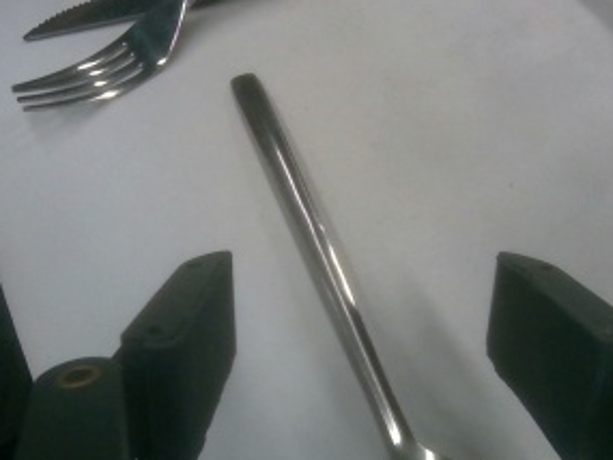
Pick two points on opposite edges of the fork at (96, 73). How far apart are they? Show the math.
Real size ≈ 6.1 cm
Edge pixels: (35, 109), (179, 26)
Apparent size = √((179 − 35)² + (109 − 26)²) = 166 px
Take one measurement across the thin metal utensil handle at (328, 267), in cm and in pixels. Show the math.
Real size ≈ 12.9 cm
Edge pixels: (244, 76), (406, 442)
Apparent size = √((406 − 244)² + (442 − 76)²) = 400 px
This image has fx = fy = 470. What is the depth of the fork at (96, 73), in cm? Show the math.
Distance from the camera = focal length × real size ÷ apparent size = 470 × 6.1 ÷ 166 = 17.3 cm
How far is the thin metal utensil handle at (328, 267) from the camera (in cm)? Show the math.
Distance from the camera = focal length × real size ÷ apparent size = 470 × 12.9 ÷ 400 = 15.2 cm
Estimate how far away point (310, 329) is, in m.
0.136
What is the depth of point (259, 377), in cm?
13.3
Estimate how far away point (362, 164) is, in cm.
15.1
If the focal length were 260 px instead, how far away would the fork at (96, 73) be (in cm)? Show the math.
Distance from the camera = focal length × real size ÷ apparent size = 260 × 6.1 ÷ 166 = 9.6 cm
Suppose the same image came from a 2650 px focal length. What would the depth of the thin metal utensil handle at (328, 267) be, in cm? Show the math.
Distance from the camera = focal length × real size ÷ apparent size = 2650 × 12.9 ÷ 400 = 85.5 cm
